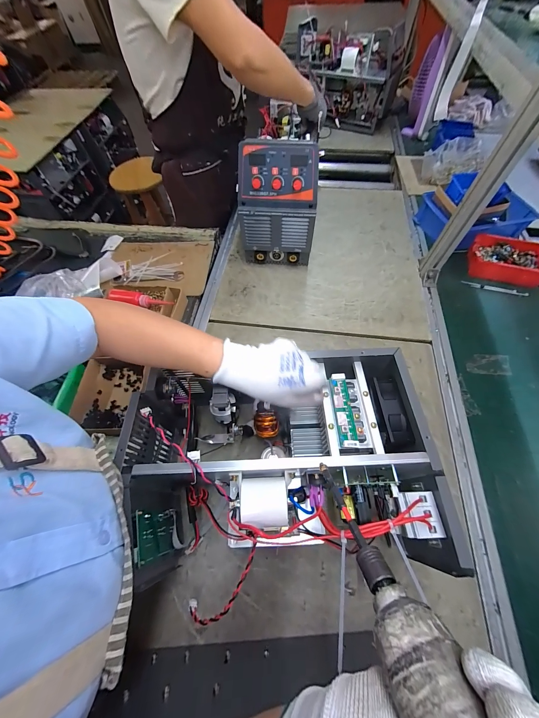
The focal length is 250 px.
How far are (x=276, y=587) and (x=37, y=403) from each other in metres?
0.46

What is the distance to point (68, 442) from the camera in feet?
0.86

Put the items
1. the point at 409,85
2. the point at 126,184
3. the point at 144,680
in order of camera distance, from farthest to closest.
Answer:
the point at 409,85 > the point at 126,184 > the point at 144,680

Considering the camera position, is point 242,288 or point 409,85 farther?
point 409,85

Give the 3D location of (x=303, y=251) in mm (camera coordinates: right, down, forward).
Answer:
(98, -314, 729)

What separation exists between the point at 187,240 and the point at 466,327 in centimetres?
89.4

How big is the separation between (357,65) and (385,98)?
0.633 ft

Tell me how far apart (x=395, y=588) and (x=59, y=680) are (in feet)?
0.77

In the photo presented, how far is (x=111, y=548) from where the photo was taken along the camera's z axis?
0.779 feet

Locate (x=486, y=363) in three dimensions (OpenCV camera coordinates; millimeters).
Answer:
(538, 11, 621)

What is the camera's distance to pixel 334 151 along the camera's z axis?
48.13 inches

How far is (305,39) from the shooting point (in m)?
1.14

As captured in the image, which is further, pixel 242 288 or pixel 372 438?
pixel 242 288

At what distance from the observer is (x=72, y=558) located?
0.683 feet

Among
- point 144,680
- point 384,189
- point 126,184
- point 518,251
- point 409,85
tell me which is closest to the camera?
point 144,680

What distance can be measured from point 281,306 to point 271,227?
21.2cm

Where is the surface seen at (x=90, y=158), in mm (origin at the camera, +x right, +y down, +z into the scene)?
(-1171, -1317, 1638)

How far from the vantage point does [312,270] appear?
31.05 inches

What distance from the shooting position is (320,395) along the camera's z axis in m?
0.34

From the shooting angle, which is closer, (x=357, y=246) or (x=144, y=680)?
(x=144, y=680)

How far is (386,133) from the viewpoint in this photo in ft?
4.16

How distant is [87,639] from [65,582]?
0.149 ft

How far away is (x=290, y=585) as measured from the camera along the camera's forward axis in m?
0.43
